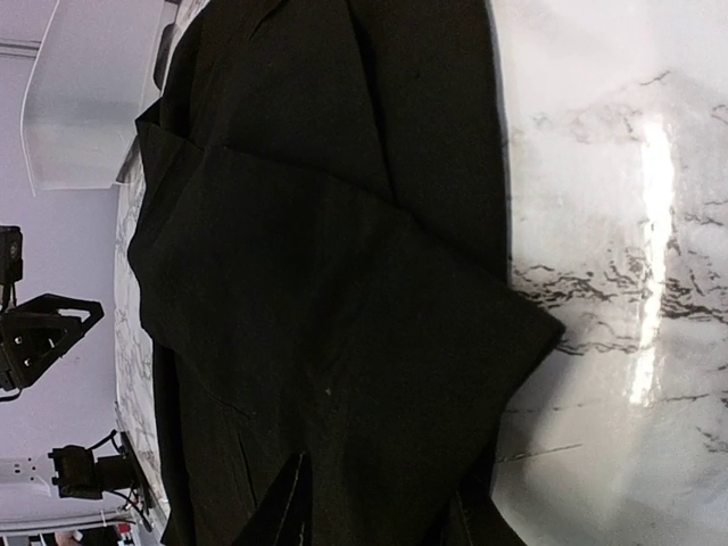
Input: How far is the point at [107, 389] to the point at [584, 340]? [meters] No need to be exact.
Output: Somewhere around 0.88m.
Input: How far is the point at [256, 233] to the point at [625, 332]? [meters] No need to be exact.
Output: Somewhere around 0.13m.
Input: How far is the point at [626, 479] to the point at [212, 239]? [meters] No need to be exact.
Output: Somewhere around 0.17m.
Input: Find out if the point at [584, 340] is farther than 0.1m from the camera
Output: no
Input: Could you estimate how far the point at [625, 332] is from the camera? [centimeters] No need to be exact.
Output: Roughly 7cm from the viewpoint.
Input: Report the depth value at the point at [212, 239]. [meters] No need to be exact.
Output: The depth is 0.17m.
